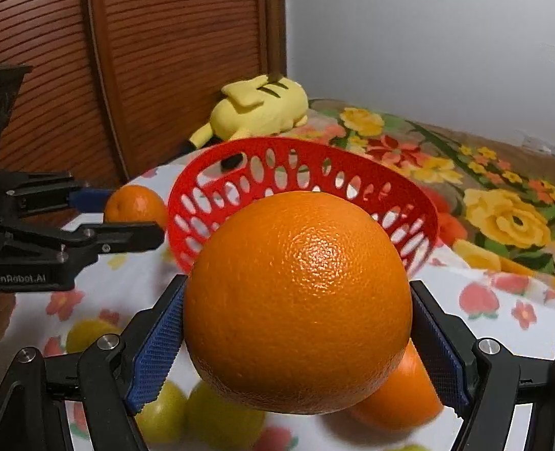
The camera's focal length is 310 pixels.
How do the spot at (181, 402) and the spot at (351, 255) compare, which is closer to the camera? The spot at (351, 255).
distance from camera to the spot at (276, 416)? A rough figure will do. About 22cm.
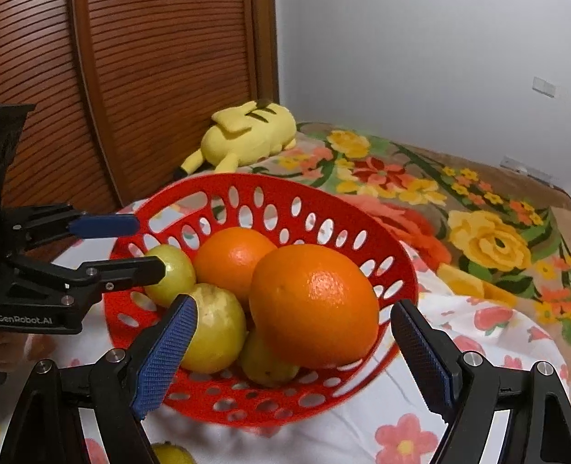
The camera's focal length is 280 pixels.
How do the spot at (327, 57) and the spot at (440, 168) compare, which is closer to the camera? The spot at (440, 168).
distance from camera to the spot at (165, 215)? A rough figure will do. About 40cm.
